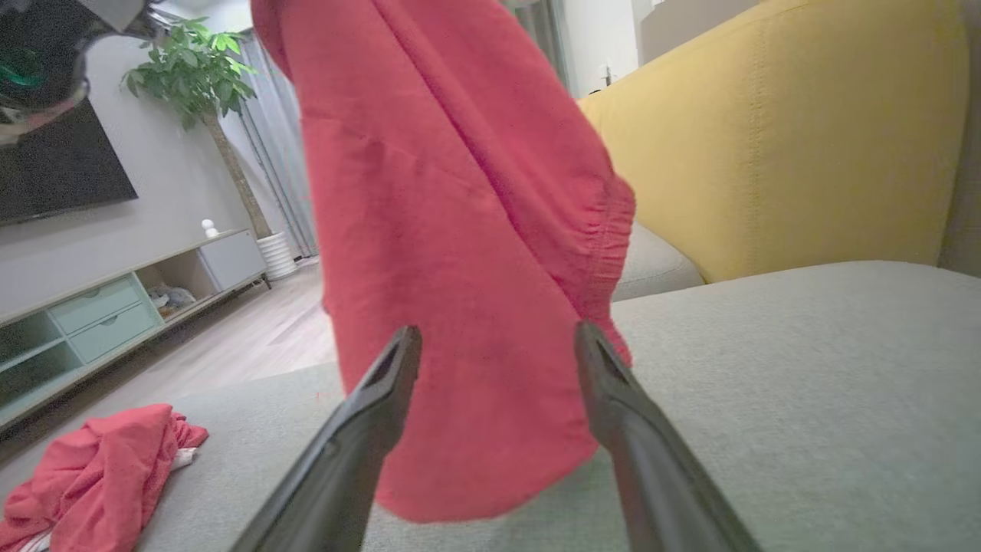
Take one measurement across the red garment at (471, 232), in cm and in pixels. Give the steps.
Actual size ~ 14.7 cm
Endpoints: (324, 270), (631, 193)
Apparent size = sqrt((631 - 324)**2 + (270 - 193)**2) = 317 px
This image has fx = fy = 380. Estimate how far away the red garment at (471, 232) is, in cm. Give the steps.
Depth = focal length * actual size / apparent size = 380 * 14.7 / 317 = 17.6 cm
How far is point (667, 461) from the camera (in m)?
0.066
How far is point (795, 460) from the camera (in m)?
0.210
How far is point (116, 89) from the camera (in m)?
2.311
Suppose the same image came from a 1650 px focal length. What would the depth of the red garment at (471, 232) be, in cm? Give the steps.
Depth = focal length * actual size / apparent size = 1650 * 14.7 / 317 = 76.5 cm
